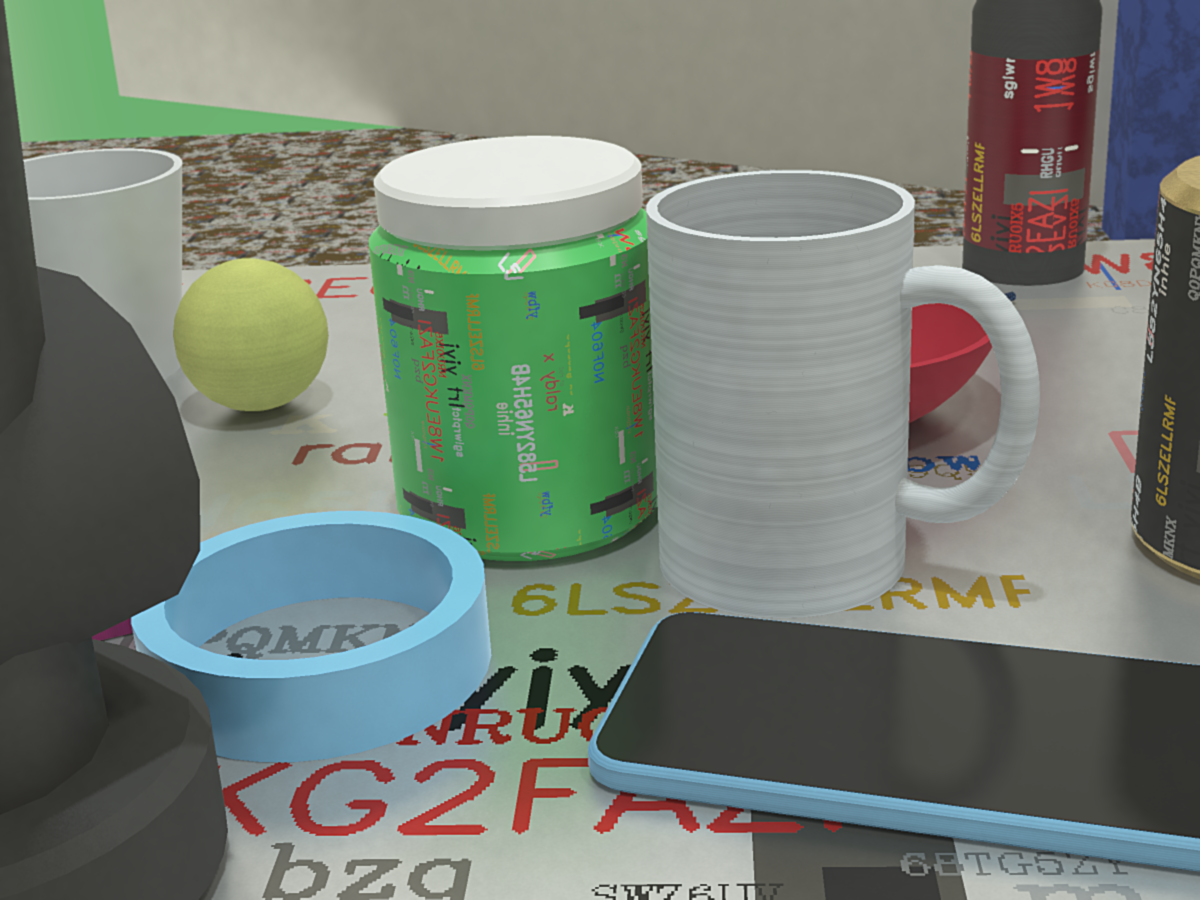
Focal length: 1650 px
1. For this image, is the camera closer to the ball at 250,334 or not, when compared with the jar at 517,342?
No
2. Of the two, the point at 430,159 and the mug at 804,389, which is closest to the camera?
The mug at 804,389
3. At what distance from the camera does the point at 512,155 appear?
50.0 centimetres
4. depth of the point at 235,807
39.0 centimetres
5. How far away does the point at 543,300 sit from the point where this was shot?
46.2 centimetres
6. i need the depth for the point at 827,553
45.3 centimetres
